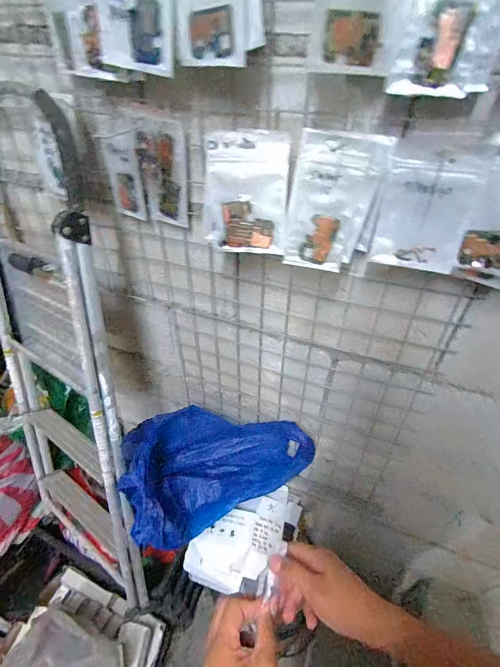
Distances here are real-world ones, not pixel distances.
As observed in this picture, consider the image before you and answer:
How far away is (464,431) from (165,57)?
80.9 cm

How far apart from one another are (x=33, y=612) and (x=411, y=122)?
1.872 meters

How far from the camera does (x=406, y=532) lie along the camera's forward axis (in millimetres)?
970

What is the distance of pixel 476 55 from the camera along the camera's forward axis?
340 millimetres

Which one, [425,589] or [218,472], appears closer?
[218,472]

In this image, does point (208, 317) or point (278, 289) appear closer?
point (278, 289)

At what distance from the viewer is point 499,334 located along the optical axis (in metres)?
0.541

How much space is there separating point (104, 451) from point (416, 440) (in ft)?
2.211

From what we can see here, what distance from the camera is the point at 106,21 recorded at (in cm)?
41.9

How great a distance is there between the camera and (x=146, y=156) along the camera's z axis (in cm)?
51.7

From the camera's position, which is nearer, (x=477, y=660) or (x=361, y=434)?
(x=477, y=660)

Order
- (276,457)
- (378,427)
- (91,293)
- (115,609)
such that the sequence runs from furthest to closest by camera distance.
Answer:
(115,609) > (276,457) > (378,427) > (91,293)

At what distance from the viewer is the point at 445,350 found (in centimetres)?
59.6

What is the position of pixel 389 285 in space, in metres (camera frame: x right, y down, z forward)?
(0.234, -0.081, 0.568)

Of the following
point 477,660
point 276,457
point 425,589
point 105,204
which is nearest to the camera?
point 477,660

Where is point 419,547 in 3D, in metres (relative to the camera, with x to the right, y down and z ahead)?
(0.489, 0.619, 0.979)

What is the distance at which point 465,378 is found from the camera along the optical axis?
612 millimetres

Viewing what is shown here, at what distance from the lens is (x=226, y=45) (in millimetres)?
391

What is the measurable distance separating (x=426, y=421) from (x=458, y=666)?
42.3 cm

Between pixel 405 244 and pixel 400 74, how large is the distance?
7.52 inches

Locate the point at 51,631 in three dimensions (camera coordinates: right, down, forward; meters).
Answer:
(-0.604, 0.906, 1.029)

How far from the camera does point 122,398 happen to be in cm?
115.9

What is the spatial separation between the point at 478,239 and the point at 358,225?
0.145 m
